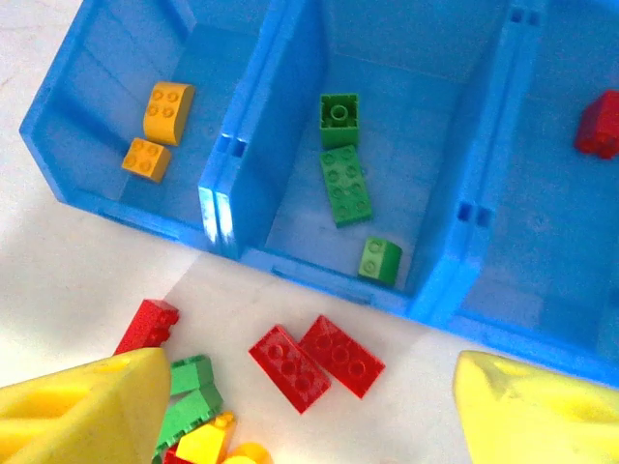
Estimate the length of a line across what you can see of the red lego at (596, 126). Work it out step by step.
Physical span ~ 4.6 cm
Opposite edges: (596, 100), (596, 156)
Span in the image = 156 - 100 = 56 px
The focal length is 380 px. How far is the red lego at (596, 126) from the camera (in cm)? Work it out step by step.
Depth = focal length * physical span / span in the image = 380 * 4.6 / 56 = 31.2 cm
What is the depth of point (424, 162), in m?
0.337
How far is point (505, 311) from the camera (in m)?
0.306
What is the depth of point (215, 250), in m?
0.283
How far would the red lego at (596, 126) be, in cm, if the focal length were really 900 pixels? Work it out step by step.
Depth = focal length * physical span / span in the image = 900 * 4.6 / 56 = 73.9 cm
